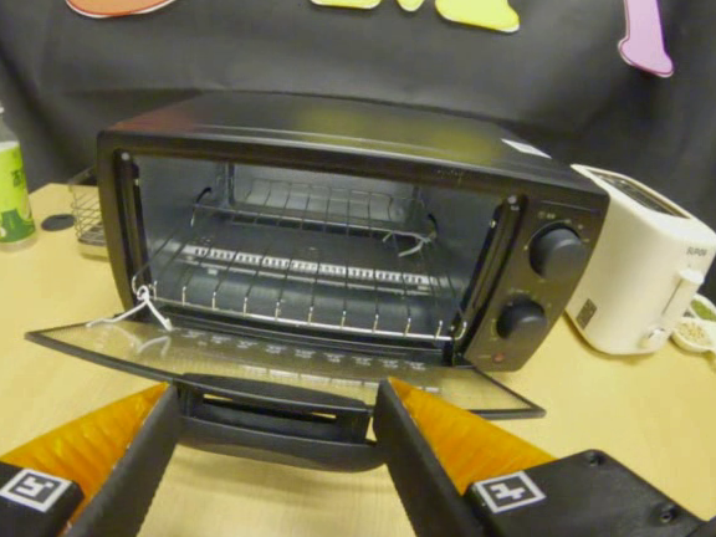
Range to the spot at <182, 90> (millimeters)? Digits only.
515
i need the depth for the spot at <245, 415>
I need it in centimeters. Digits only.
15.3
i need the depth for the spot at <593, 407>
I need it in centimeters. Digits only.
29.6
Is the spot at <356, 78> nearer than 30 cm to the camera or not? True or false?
False.
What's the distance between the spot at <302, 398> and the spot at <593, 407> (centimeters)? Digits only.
28.7
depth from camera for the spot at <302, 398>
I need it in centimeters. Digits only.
15.0
